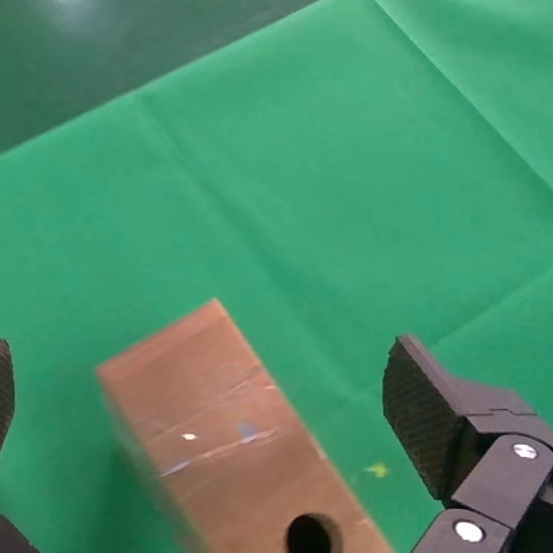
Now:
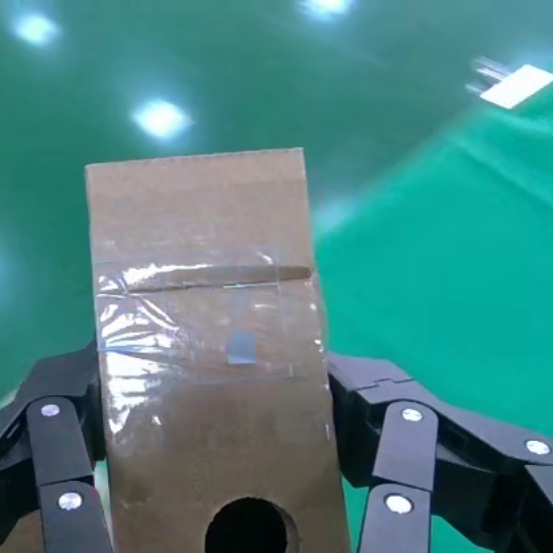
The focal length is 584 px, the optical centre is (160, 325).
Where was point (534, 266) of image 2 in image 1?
[418, 144]
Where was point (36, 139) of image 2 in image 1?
out of view
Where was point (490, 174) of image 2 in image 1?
[390, 30]
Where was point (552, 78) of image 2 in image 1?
out of view
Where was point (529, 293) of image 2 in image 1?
[407, 173]
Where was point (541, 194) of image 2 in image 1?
[439, 64]
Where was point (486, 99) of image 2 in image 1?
out of view
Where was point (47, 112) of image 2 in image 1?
out of view
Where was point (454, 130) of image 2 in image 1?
out of view
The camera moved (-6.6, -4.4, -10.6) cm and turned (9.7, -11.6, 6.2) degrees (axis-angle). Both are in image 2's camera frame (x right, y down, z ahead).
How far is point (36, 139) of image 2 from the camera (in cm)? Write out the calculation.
In image 1: out of view, so can't triangulate
Estimated depth ~ 73.3 cm
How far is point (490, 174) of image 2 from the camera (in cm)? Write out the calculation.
In image 1: (390, 30)
Lens distortion: small
Corrected for the turn = (390, 30) rotated by (-9.7, 11.6, -6.2) degrees = (486, 94)
Parallax in y = 94 - 174 = -80 px
Pixels from centre = 94 - 325 = -231 px
Depth = (focal length * move down - pixels from centre * move ahead) / parallax = (584 * (-4.4) - (-231) * (-10.6)) / (-80) = (-2569.6 - 2448.6) / (-80) = -5018.2 / (-80) = 62.7 cm
